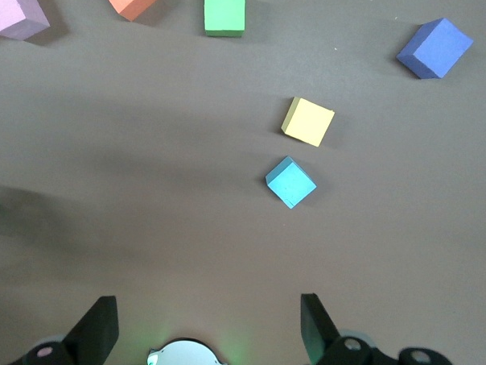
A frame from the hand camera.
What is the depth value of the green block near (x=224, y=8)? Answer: About 0.455 m from the camera.
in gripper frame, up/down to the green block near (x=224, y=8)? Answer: Shift 0.283 m up to line up.
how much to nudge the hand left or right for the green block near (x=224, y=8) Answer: Something like 0.005 m right.
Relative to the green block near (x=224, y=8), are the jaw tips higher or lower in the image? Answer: In the image, the jaw tips appear lower than the green block near (x=224, y=8).
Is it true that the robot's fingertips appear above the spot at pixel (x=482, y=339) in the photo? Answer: Yes.
